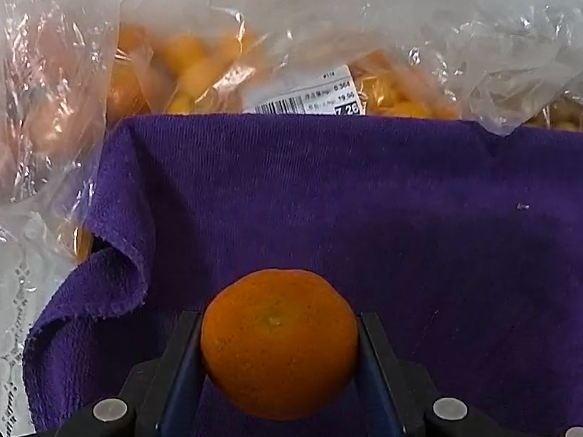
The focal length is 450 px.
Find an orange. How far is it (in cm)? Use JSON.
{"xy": [279, 337], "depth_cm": 10.0}
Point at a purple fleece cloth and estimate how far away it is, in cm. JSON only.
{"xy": [503, 261], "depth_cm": 19.7}
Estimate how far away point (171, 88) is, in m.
0.209
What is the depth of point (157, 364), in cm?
9.4
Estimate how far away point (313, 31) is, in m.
0.214
